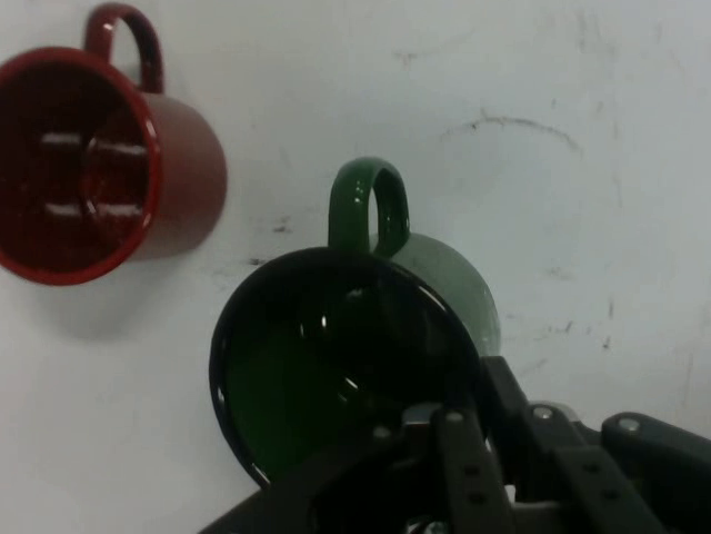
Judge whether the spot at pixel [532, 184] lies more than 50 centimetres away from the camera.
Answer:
no
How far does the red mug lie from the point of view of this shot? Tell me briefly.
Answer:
I'd estimate 36.4 centimetres.
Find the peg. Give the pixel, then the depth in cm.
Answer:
I can't find the peg in this picture.
